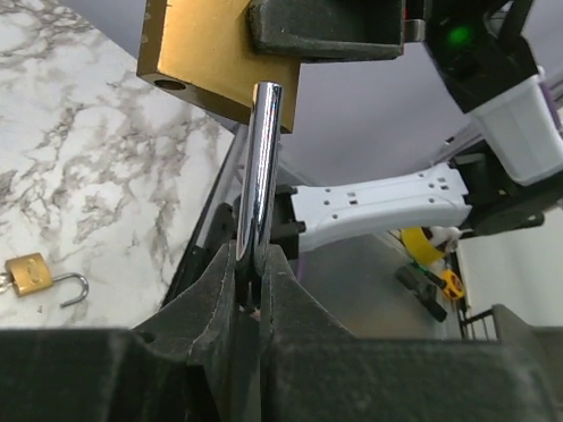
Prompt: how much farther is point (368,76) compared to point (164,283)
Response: 174 millimetres.

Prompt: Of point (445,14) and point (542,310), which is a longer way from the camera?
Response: Point (542,310).

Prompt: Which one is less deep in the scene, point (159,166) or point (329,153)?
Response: Point (159,166).

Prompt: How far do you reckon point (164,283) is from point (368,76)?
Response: 437 millimetres.

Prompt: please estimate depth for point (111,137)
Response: 571 millimetres.

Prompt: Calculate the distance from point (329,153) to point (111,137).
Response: 385 millimetres.

